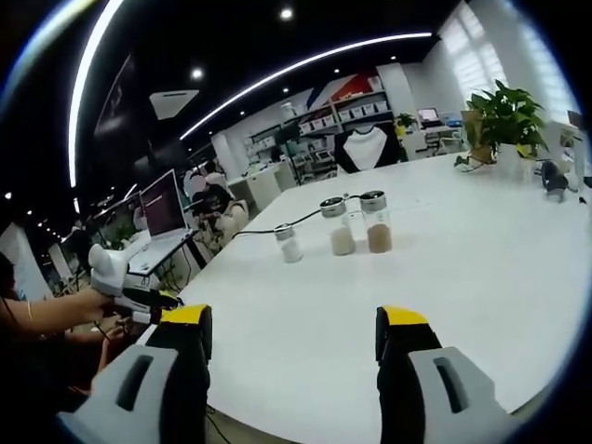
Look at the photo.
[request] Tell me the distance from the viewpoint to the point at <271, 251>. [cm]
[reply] 58 centimetres
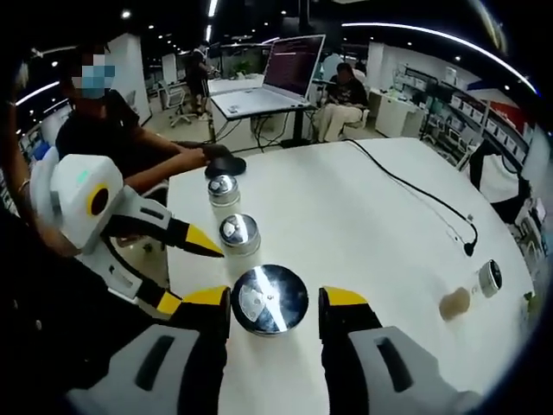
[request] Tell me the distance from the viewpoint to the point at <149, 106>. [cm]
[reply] 358 centimetres
